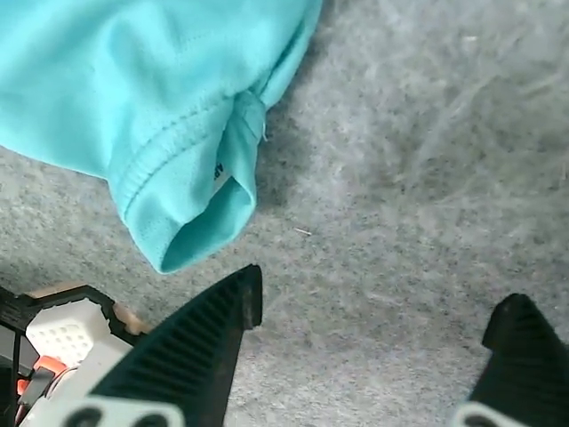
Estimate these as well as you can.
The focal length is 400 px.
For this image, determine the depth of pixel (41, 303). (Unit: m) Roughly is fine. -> 0.25 metres
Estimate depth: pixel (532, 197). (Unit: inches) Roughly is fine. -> 5 inches
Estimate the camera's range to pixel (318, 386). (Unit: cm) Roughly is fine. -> 24 centimetres
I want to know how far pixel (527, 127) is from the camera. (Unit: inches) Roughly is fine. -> 5 inches
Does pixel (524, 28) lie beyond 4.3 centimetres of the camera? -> yes
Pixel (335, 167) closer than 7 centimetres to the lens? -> no
